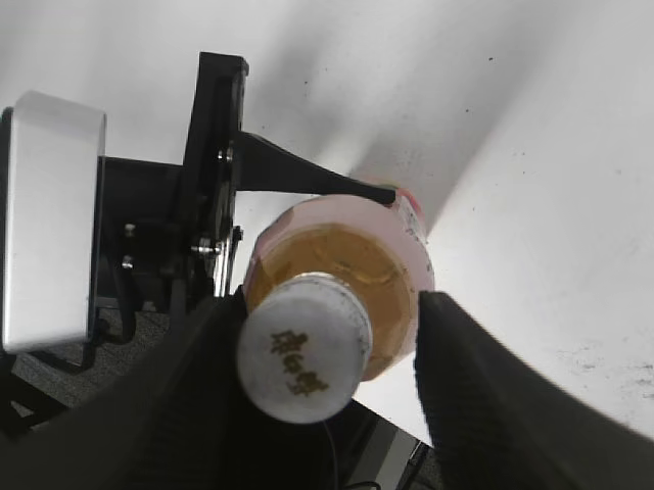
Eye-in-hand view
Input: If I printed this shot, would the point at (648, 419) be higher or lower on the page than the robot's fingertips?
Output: lower
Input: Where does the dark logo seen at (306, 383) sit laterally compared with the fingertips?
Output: left: 4 millimeters
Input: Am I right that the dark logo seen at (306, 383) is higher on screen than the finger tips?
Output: no
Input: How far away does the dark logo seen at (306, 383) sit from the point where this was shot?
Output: 107 millimeters
